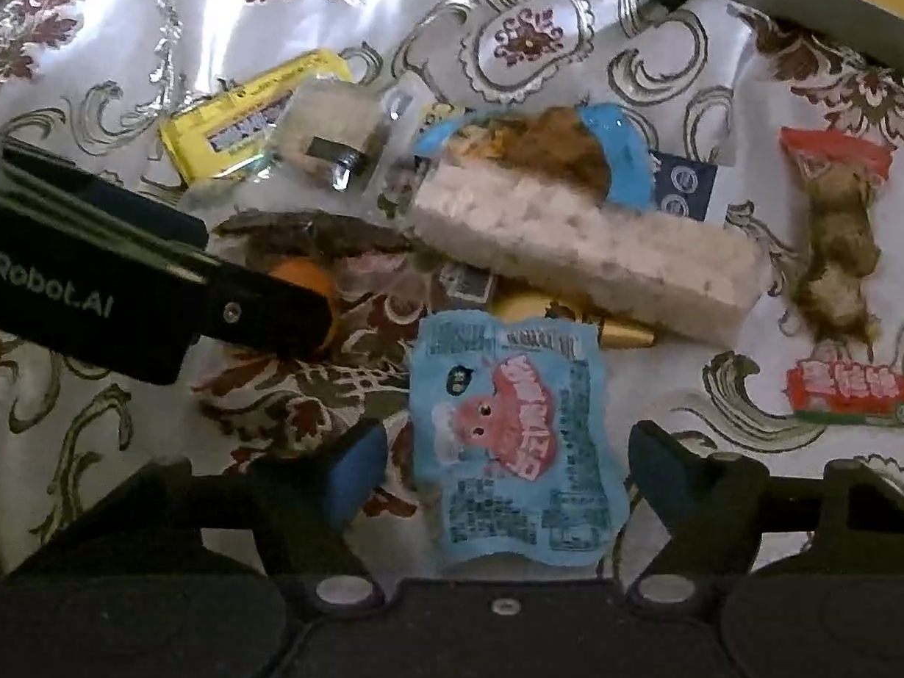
Operator: Could you tell me the width of the white puffed bar at pixel (694, 278), in inches? Format: JSON
Robot: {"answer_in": 1.3}
Operator: I want to know how far the small red packet at pixel (841, 391) is from the camera. (Unit: inches) Format: JSON
Robot: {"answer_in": 7.3}
Operator: Looking at this photo, what's the depth of the red cartoon at pixel (510, 421), in inches? Format: JSON
Robot: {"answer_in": 6.4}
